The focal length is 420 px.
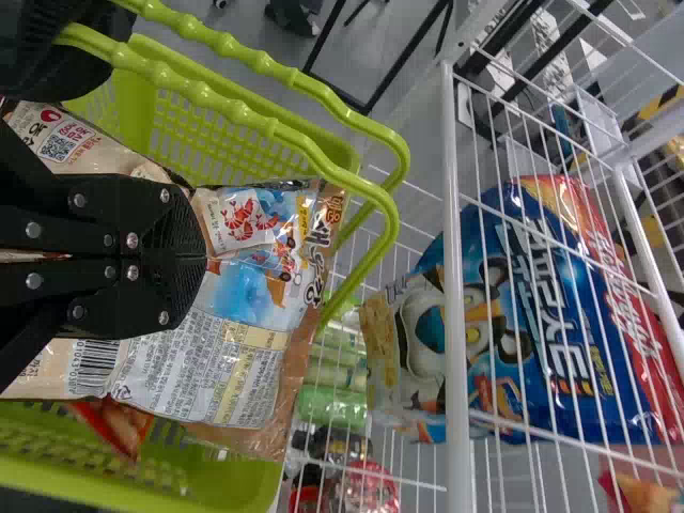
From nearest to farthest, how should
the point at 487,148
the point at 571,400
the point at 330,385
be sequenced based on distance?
the point at 571,400, the point at 330,385, the point at 487,148

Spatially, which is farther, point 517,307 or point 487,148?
point 487,148

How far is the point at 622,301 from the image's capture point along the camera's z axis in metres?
0.389

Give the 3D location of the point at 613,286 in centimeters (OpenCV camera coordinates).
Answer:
(25.2, 3.1, 39.5)

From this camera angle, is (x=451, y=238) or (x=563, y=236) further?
(x=563, y=236)

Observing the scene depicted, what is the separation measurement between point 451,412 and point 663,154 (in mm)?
1339

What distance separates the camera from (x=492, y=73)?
286.2 cm

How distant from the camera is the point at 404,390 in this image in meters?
0.452

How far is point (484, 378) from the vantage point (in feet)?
1.285

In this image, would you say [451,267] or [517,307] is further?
[517,307]

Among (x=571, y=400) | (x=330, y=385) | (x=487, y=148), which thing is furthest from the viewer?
(x=487, y=148)

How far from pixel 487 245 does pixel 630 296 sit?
0.138m

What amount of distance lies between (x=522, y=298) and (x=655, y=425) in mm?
143

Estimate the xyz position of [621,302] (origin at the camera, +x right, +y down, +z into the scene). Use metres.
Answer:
(0.255, 0.046, 0.388)

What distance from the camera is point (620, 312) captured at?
38.3 centimetres

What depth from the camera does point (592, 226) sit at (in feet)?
1.406

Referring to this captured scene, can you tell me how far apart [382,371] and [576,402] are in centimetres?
22.0

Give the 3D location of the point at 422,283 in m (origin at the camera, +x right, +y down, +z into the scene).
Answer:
(0.089, 0.035, 0.494)

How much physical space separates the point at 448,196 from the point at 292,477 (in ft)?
1.632

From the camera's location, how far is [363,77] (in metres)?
2.048

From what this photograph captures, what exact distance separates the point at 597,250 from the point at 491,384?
6.71 inches

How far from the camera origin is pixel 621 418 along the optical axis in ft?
1.086

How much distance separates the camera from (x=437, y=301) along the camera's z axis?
18.31 inches
